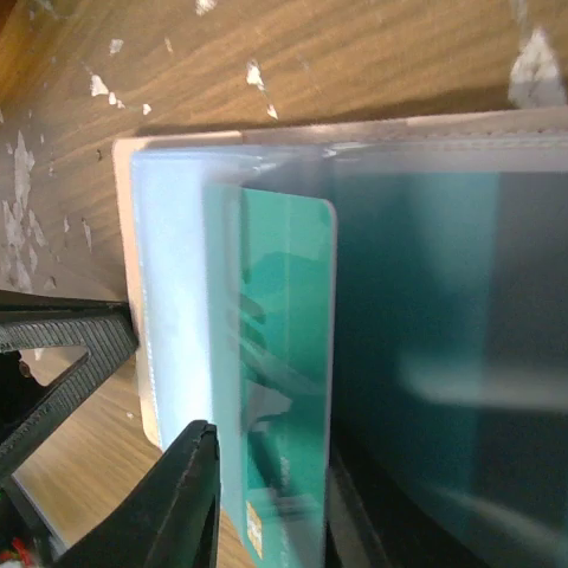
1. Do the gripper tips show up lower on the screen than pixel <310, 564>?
No.
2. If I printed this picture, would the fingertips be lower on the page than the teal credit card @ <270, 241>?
Yes.
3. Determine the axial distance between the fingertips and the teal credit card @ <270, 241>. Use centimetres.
1.3 centimetres.
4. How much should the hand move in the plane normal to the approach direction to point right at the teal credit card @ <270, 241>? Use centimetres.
Right: 0.1 centimetres; up: 4.0 centimetres.
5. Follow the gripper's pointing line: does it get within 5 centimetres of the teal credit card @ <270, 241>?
Yes.
